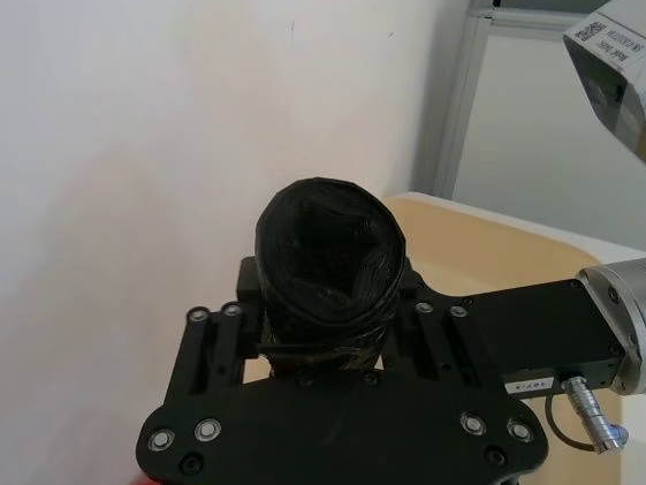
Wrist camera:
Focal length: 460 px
Q: Is the point at (31,326) more distant from the camera than 10 inches?
A: no
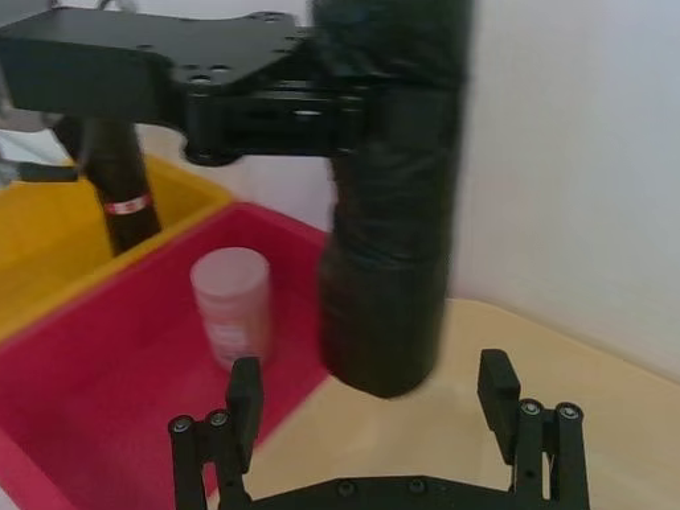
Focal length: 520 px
Q: Is the point at (598,73) more distant from the camera than 4.7 inches?
A: yes
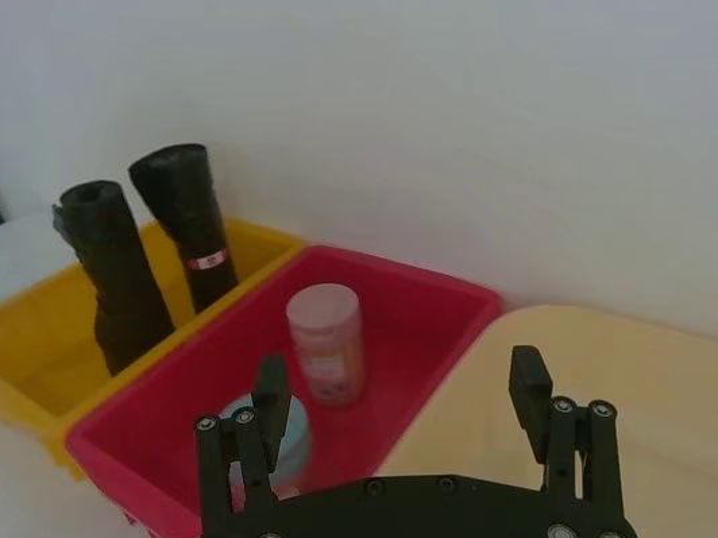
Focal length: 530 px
Q: Is the point at (694,24) more distant from the camera than 23 inches?
A: no
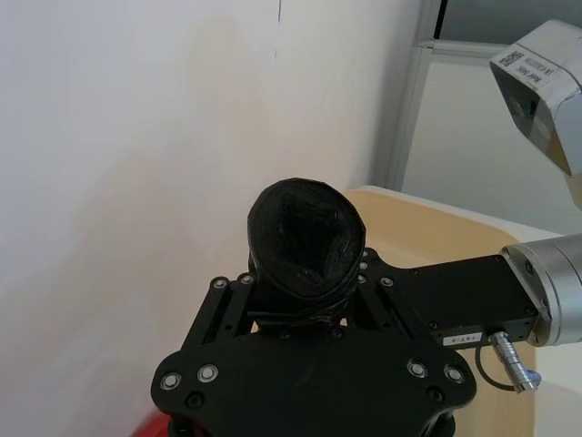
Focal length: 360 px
Q: Is the point at (94,233) more distant from the camera than 12 inches?
A: no
